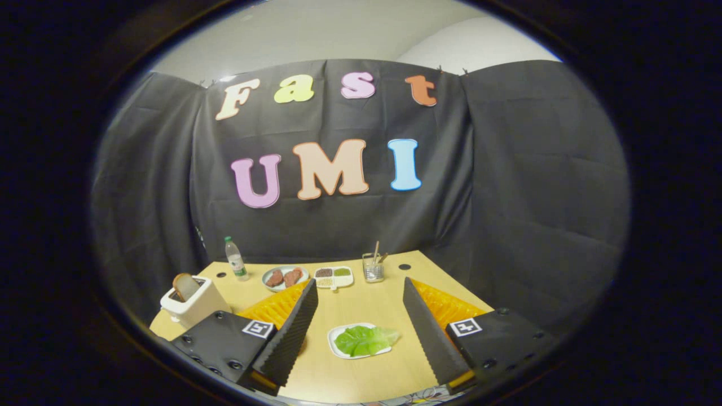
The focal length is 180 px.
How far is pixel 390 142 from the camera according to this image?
0.896 m

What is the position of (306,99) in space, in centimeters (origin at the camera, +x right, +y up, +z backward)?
(-32.6, 69.8, -80.3)

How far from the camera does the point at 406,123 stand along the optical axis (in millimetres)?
888

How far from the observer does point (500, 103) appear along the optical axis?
61.6 centimetres

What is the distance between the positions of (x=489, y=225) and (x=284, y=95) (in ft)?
4.683

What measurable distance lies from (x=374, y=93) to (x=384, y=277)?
3.561 feet

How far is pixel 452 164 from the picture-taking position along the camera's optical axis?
2.984ft

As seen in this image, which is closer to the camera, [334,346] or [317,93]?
[334,346]

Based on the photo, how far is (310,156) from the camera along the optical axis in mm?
860

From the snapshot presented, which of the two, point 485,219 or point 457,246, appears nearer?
point 485,219

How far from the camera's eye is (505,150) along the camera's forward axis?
693 mm

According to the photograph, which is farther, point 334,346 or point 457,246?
point 457,246

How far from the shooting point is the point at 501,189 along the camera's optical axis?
76.3 centimetres

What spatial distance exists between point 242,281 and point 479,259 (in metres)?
1.259

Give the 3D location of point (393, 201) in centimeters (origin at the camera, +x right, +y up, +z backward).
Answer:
(14.5, 5.7, -95.6)

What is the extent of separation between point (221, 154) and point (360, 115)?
82.9cm

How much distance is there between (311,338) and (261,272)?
1.714ft

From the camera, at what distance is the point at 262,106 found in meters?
0.771

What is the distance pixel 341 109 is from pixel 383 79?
358 mm

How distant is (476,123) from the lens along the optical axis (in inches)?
32.56

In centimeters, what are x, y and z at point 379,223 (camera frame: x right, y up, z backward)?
(7.6, -7.9, -97.3)
